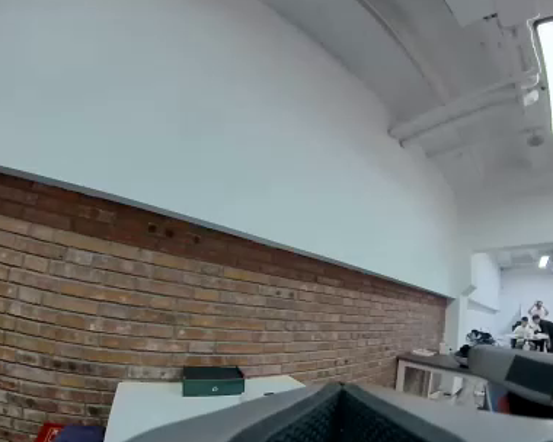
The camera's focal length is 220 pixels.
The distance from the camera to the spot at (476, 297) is 3113 mm.
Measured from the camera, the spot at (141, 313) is 839 mm away.
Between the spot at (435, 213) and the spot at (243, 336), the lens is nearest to the spot at (243, 336).
